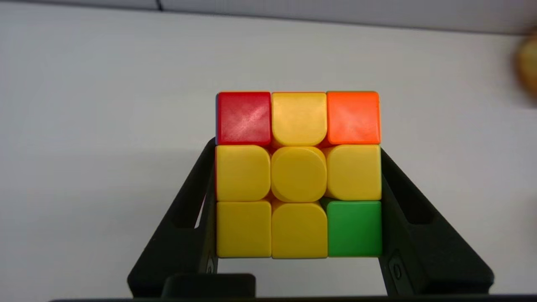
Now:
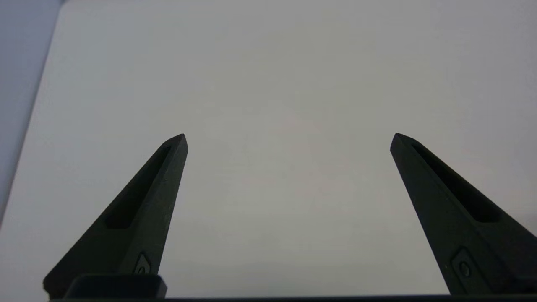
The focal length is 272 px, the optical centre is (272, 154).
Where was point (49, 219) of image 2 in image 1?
out of view
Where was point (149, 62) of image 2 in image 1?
out of view
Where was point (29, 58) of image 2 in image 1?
out of view
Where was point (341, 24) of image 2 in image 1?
[138, 78]
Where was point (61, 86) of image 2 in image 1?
out of view
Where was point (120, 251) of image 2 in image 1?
on the gripper
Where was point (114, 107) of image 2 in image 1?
out of view
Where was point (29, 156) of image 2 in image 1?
out of view
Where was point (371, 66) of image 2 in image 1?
[171, 159]
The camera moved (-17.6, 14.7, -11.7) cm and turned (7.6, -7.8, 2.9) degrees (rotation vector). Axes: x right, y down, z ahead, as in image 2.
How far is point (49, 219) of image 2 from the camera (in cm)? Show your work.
In image 1: out of view, so can't triangulate
Depth ≈ 29.2 cm
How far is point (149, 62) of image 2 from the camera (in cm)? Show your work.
In image 1: out of view, so can't triangulate
Depth ≈ 35.5 cm
